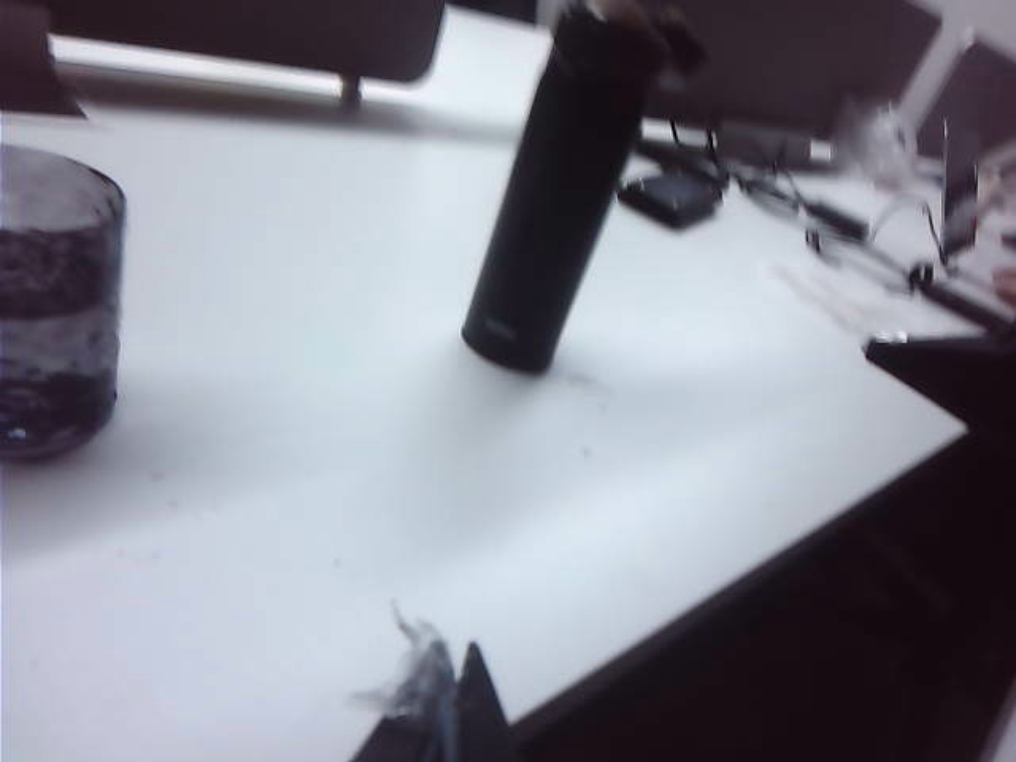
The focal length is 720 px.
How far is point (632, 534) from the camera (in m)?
0.368
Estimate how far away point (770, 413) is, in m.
0.531
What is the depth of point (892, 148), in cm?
156.4
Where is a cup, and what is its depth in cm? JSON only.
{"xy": [56, 304], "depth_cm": 25.8}
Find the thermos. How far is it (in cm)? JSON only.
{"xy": [561, 191], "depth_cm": 40.9}
